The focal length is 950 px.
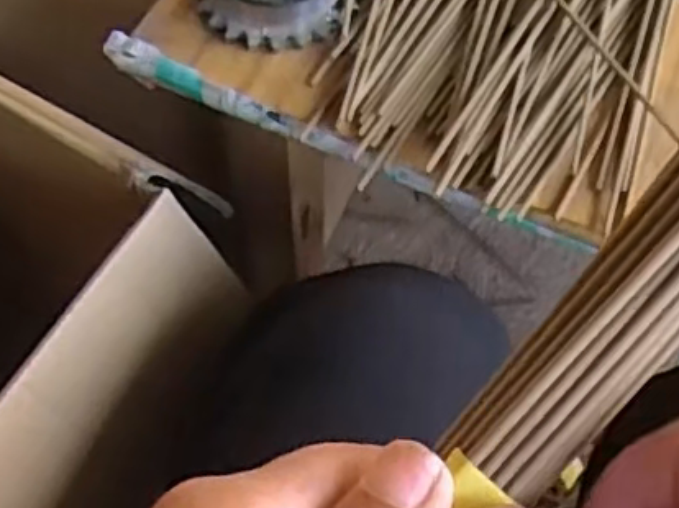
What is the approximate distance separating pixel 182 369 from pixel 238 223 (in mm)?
195

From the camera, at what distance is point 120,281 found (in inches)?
18.10

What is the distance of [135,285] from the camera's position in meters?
0.466

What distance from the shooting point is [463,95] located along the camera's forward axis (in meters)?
0.450

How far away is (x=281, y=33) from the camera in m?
0.479

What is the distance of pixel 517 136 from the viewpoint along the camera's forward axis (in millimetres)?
436

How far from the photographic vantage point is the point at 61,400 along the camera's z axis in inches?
17.47

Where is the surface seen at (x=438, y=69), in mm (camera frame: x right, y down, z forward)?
(49, -91, 466)

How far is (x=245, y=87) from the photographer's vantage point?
18.47 inches

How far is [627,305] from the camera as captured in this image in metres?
0.191

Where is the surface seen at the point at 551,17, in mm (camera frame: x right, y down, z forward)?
(105, -118, 468)

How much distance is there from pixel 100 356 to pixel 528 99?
0.236 m

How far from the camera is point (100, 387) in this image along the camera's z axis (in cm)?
46.0

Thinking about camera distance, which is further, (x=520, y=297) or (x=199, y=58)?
(x=520, y=297)

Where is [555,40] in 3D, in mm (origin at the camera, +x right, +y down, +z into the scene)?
(105, -104, 461)

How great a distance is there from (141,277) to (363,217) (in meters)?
0.469

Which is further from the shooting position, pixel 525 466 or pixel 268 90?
pixel 268 90

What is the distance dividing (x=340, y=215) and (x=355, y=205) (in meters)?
0.017

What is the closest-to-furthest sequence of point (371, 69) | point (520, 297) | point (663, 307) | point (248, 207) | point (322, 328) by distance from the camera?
point (663, 307) → point (322, 328) → point (371, 69) → point (248, 207) → point (520, 297)

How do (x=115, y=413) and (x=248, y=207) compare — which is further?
(x=248, y=207)

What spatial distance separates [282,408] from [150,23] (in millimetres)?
212

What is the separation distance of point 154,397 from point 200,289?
5.9cm

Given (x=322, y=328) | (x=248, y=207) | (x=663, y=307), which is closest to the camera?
(x=663, y=307)
